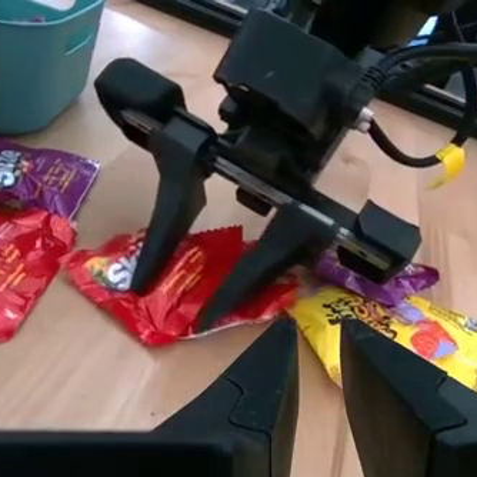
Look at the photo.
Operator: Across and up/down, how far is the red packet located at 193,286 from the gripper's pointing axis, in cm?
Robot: In the gripper's own frame, pointing the fingers straight at the red packet located at 193,286 calls for a shift of 5.5 centimeters left and 3.8 centimeters down.
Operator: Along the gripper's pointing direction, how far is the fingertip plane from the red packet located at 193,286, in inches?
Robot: Approx. 4.9 inches.
